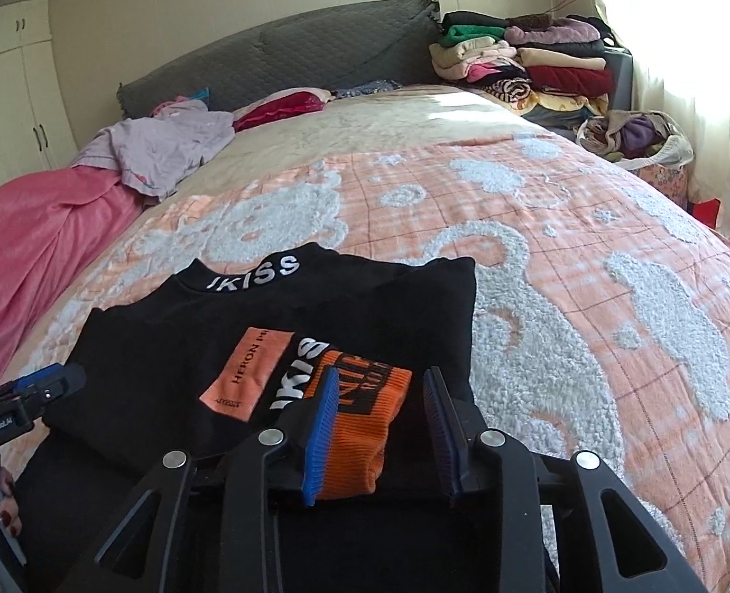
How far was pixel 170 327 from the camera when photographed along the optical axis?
25.1cm

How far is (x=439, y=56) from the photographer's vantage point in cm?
140.1

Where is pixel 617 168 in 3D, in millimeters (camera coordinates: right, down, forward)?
(432, -221, 400)

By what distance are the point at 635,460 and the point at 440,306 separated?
0.155m

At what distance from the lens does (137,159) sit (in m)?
0.657

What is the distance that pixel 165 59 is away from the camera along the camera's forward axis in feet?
4.726

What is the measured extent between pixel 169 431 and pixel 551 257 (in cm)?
32.1

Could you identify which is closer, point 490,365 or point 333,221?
point 490,365

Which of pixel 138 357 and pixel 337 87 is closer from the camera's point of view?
pixel 138 357

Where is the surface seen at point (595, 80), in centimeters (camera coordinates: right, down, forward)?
(111.7, -106.9, 101.7)

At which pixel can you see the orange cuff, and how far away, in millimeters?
[362,425], 144 millimeters

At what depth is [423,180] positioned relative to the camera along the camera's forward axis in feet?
1.396

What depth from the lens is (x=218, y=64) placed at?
145.1 centimetres

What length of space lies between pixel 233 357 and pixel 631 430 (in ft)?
0.826

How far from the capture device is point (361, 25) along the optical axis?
1394 mm

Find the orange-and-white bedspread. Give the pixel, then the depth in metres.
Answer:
[595,277], 0.220 metres

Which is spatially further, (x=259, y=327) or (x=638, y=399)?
(x=259, y=327)

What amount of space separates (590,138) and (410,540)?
1539 mm

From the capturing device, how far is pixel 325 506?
0.430 ft

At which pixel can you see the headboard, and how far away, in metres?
(299, 60), 1.495 metres
